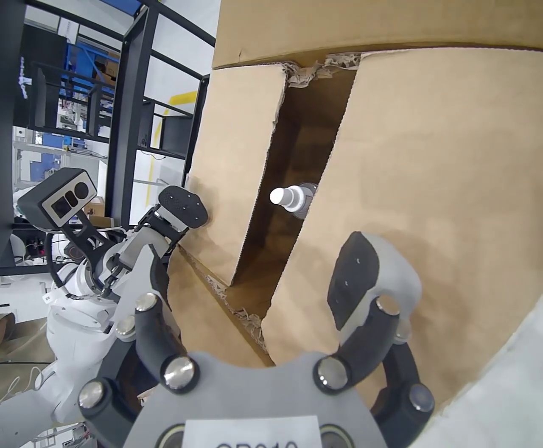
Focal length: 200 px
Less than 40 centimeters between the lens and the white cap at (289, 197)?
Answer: Yes
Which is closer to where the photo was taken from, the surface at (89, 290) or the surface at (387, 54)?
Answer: The surface at (387, 54)
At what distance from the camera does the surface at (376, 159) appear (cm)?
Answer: 11.6 centimeters
